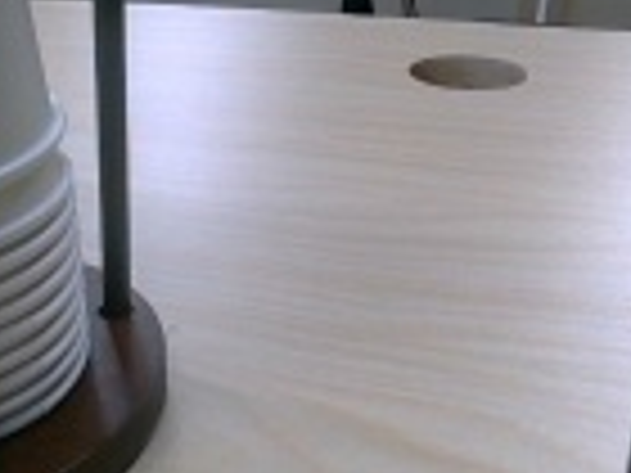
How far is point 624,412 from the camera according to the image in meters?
0.225

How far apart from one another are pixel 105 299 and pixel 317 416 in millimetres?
57

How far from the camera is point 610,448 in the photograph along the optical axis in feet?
0.702

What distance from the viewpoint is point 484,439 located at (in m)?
0.215

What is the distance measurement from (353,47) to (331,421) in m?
0.290

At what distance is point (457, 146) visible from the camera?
0.365 m

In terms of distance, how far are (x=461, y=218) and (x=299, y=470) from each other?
0.429ft

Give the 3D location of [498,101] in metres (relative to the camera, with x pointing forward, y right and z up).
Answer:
(0.408, 0.070, 0.053)

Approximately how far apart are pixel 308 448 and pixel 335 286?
7.0cm

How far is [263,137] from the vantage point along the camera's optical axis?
0.371 metres

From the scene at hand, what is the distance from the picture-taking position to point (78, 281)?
20.4cm

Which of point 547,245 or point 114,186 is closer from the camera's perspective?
point 114,186

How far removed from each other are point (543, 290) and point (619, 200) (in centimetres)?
6.8

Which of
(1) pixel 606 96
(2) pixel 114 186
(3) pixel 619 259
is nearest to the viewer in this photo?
(2) pixel 114 186

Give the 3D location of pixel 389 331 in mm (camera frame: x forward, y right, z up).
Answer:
(251, 18, -24)

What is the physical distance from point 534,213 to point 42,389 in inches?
6.92

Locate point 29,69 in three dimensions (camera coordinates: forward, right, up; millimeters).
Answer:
(180, -54, 31)

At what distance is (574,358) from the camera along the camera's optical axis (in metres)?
0.244

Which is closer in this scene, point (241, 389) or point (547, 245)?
point (241, 389)

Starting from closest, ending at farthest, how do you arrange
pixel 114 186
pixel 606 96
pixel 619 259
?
1. pixel 114 186
2. pixel 619 259
3. pixel 606 96

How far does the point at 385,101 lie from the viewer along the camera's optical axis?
40.7 cm

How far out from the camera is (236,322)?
253 mm
